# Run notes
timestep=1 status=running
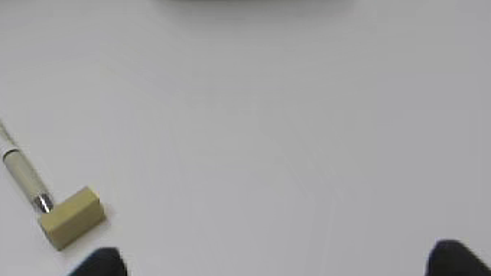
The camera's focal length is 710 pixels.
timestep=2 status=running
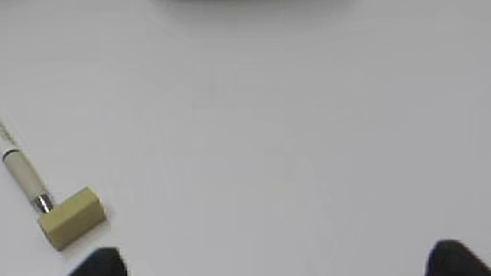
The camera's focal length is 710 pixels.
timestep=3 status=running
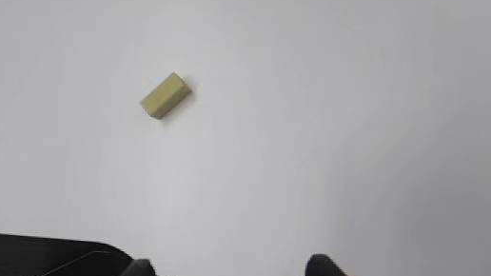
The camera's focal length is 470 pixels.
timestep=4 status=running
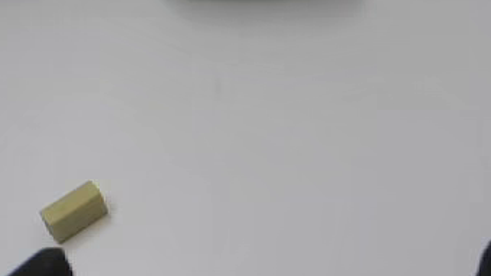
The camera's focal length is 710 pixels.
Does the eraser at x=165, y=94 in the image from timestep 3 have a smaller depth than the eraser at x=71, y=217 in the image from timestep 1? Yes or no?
Yes.
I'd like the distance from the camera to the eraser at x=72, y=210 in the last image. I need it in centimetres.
36 cm.
